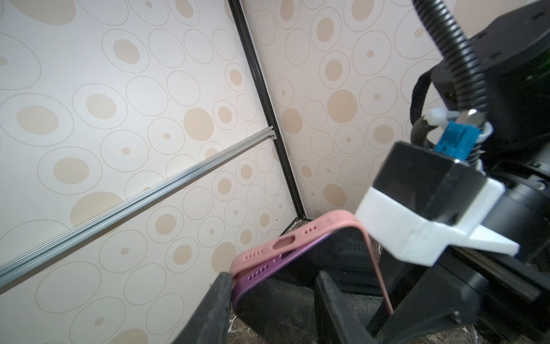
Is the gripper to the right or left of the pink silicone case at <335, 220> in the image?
Left.
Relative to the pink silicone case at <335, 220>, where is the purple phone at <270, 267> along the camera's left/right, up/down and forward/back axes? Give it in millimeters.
30 mm to the left, then 19 mm down, then 2 mm back.
